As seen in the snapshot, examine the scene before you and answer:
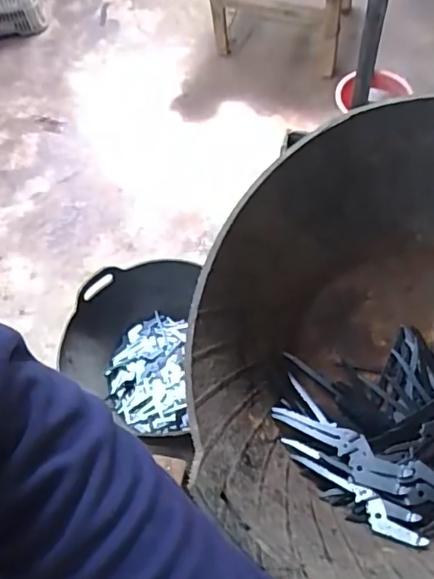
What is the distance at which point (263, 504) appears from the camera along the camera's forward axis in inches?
17.03

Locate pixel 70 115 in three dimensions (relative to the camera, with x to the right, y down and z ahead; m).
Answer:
(-0.468, -0.547, 1.897)

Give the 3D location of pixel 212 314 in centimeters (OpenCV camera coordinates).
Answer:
(-0.2, 2.6, 47.0)

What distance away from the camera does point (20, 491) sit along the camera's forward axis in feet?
0.718

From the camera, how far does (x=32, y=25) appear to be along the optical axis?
213.6cm

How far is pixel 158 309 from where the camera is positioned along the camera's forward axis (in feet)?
4.340

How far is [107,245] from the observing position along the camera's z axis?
1562 millimetres

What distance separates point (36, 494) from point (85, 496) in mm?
19

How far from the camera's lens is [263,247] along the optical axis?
523 mm

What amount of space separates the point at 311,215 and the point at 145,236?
3.504ft

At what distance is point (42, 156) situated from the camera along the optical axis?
181.2cm

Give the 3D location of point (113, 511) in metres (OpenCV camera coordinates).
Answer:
(-0.044, 0.097, 0.225)

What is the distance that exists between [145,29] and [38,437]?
221.8cm

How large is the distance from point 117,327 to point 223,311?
88.7cm

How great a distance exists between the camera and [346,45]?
2.122 m

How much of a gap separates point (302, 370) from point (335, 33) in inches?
58.87

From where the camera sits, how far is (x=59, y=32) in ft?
7.193

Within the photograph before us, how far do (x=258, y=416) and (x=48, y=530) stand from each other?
32.8cm
